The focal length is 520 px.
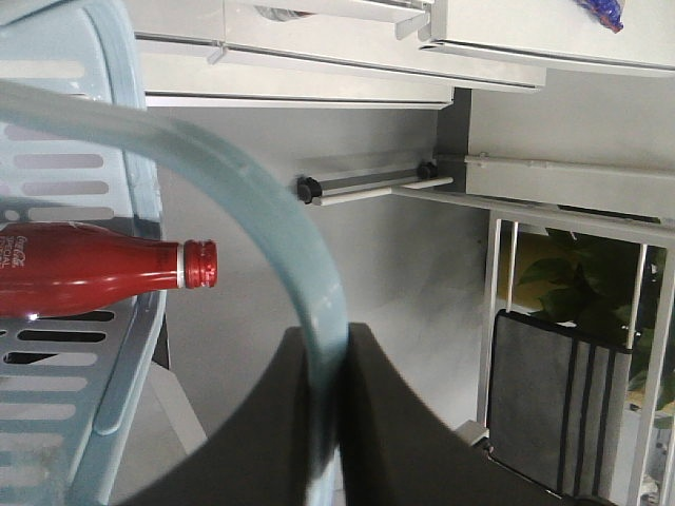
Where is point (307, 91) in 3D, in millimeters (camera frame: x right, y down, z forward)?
(-37, -290, 1077)

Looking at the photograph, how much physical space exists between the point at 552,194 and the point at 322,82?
808 millimetres

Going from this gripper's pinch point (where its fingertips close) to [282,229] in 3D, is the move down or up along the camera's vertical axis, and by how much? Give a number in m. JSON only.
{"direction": "up", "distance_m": 0.030}

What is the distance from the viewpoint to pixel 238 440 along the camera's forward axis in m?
0.07

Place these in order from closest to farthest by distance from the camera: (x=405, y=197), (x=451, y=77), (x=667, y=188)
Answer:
(x=451, y=77)
(x=667, y=188)
(x=405, y=197)

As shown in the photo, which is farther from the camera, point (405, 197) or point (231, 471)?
point (405, 197)

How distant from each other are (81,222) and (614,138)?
4.599 ft

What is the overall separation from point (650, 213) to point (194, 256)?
4.524 feet

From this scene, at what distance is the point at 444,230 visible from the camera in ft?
6.21

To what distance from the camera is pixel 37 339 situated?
292 mm

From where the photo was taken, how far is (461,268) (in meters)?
2.04

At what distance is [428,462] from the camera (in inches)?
2.61

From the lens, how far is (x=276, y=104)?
1.06m

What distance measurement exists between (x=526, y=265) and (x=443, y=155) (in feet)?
1.66

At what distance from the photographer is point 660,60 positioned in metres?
0.91

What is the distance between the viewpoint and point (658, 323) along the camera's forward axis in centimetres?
104.8

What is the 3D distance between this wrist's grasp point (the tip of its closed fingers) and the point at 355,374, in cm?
3.0

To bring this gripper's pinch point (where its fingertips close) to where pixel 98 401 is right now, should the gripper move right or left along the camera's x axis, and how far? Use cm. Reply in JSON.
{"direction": "left", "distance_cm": 11.7}

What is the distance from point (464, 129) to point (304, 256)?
1.65 metres

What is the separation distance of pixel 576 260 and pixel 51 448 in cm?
174.6

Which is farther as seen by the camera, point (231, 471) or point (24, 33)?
point (24, 33)

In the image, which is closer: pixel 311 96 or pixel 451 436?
pixel 451 436

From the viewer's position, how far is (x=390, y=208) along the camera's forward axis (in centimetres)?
163.6

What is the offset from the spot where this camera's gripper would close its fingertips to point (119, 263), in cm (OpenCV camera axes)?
(-11.4, -1.2, 16.6)

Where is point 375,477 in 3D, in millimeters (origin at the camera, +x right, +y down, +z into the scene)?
(6, 31, 65)

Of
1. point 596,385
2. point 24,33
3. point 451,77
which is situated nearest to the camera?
point 24,33

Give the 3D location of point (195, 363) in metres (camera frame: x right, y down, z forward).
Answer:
(-0.312, 0.321, 1.244)
